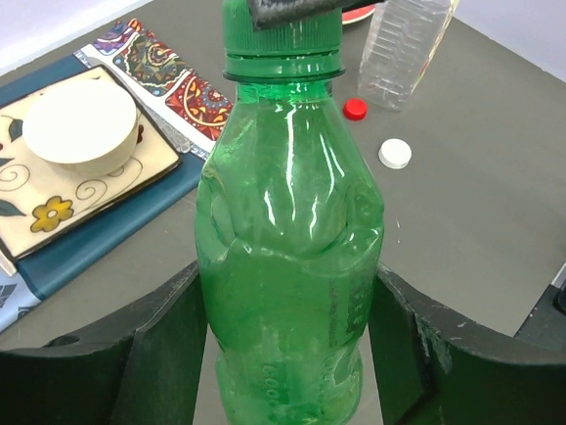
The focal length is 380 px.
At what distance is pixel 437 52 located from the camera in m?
0.603

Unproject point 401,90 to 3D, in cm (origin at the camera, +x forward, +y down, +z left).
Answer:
(50.7, -16.1, -15.7)

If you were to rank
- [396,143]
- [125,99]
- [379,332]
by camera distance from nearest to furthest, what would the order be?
[379,332] < [125,99] < [396,143]

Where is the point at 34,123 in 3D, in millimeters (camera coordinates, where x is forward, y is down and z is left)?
(408, -95, 266)

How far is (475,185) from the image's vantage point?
485 mm

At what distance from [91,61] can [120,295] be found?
35.7 centimetres

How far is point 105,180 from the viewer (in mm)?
447

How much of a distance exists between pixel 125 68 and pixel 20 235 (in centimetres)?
27.7

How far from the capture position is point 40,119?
0.414 meters

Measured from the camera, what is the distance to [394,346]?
103 millimetres

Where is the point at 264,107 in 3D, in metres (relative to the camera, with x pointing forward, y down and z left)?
(0.107, -0.029, 0.005)

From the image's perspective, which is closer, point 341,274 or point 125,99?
point 341,274

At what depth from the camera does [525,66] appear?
23.56 inches

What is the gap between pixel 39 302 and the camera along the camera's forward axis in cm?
38.5

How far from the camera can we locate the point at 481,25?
0.664 m

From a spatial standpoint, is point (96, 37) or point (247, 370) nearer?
point (247, 370)

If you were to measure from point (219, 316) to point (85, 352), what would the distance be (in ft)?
0.199

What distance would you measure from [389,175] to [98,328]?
445mm

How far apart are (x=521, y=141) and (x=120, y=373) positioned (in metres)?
0.593

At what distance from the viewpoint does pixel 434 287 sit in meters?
0.419

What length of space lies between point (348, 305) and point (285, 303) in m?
0.020

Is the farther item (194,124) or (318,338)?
(194,124)

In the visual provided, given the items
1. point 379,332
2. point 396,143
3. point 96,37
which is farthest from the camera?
point 96,37
